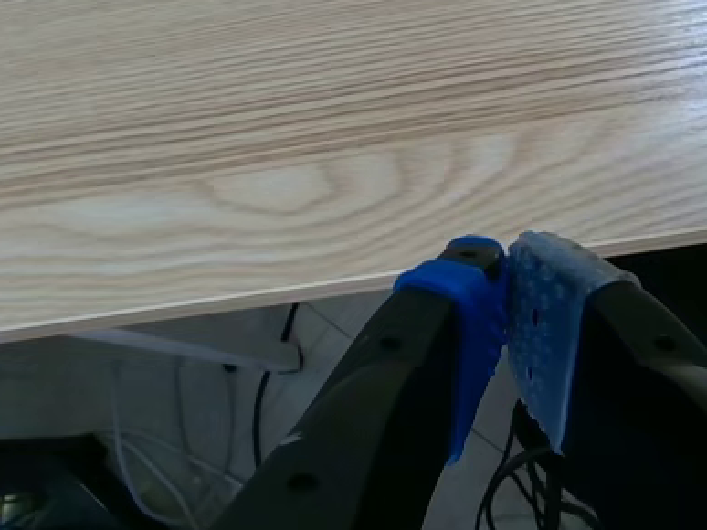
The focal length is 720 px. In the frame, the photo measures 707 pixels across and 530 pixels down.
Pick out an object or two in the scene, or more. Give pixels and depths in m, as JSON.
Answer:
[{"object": "desk", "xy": [406, 0], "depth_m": 0.205}]

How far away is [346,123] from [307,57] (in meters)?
0.024

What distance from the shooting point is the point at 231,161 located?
0.208 meters

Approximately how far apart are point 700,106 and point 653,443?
12.9 centimetres

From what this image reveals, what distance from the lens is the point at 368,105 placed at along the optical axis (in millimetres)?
202

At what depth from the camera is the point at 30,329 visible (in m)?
0.214

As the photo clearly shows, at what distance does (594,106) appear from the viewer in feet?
0.610

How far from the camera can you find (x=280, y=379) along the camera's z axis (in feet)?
3.132

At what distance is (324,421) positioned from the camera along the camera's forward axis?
0.077 metres

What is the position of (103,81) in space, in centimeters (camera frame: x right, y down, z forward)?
(-7.4, -5.5, 22.4)

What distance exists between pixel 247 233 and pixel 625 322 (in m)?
0.131

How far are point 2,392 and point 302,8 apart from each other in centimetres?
98.6

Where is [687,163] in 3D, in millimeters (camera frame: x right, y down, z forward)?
(87, -26, 177)

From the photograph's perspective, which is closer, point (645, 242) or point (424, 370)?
point (424, 370)

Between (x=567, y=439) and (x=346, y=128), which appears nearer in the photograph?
(x=567, y=439)

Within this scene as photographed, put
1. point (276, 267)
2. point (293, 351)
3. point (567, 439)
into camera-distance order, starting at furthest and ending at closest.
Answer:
point (293, 351)
point (276, 267)
point (567, 439)

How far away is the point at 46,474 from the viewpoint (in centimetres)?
88.9

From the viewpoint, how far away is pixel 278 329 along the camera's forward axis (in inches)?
38.06
